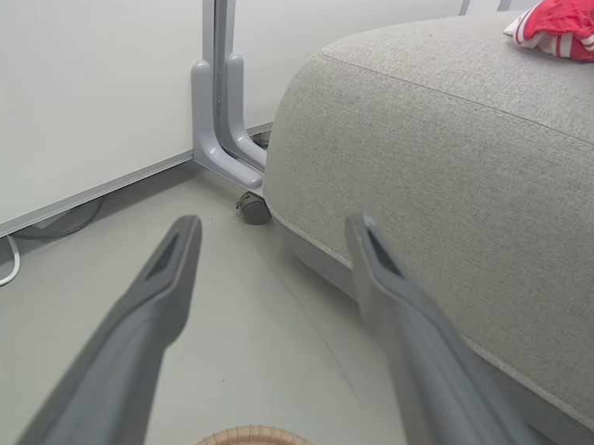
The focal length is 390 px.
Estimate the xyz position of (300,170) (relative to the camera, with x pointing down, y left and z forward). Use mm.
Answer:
(-63, -4, 460)

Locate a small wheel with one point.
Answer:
(254, 207)

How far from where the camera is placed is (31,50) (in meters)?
0.43

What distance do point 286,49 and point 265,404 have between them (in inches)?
26.24

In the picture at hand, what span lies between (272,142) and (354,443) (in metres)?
0.37

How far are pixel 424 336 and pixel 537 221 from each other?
295 millimetres

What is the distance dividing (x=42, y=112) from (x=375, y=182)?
0.43 meters

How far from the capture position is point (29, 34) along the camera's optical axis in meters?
0.42

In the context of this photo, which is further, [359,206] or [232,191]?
[232,191]

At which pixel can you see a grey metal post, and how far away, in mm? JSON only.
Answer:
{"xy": [218, 45], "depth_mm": 653}

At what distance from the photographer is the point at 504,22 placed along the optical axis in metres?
0.48

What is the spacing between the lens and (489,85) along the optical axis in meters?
0.33

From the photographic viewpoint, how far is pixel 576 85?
0.32 m

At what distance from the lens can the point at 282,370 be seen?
48.6cm

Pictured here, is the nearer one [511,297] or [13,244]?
[511,297]

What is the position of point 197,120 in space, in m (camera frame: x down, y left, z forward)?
(-0.189, 0.184, 0.691)

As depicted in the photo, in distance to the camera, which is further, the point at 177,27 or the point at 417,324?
the point at 177,27

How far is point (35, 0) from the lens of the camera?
404 mm

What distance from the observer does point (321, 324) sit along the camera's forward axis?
0.55 metres
